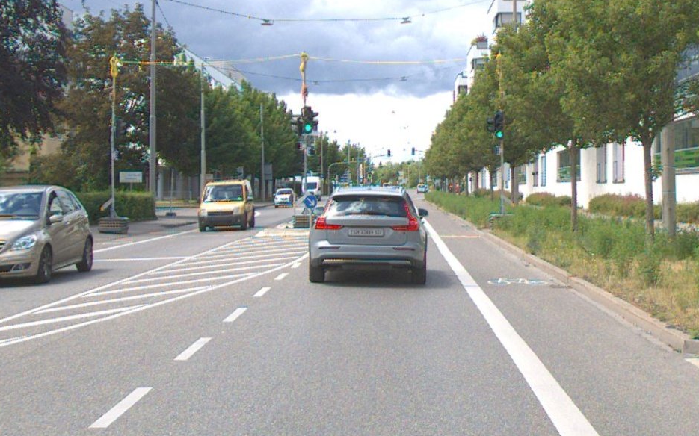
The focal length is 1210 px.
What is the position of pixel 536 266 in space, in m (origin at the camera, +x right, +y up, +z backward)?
(3.61, -0.90, -23.14)

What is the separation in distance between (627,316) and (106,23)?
186 ft

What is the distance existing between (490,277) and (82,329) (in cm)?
886

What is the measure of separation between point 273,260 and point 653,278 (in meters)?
10.1

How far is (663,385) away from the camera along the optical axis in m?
9.38

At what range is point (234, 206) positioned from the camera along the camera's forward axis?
44.7m

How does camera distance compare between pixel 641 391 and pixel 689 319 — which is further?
pixel 689 319

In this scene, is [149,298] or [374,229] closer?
[149,298]

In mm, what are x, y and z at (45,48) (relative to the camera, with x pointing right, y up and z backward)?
(-11468, 6161, -46431)

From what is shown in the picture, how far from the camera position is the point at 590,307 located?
1535cm

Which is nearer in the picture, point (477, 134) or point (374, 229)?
point (374, 229)

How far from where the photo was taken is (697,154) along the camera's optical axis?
48.2m

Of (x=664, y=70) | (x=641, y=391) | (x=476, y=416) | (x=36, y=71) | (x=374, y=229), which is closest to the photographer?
(x=476, y=416)

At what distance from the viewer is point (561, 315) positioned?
14431 mm

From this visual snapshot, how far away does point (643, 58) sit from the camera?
21.5 m

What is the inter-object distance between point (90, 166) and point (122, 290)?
46.1 m

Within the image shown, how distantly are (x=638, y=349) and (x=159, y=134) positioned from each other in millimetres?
55065

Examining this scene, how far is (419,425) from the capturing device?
7.87 m

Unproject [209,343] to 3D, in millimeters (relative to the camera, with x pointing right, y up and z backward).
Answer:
(-1340, -1160, -11817)

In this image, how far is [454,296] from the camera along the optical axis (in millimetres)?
16863

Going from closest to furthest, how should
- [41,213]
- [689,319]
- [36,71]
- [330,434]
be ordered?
1. [330,434]
2. [689,319]
3. [41,213]
4. [36,71]

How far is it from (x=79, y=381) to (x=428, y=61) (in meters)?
34.2

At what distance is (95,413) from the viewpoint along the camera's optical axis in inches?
327
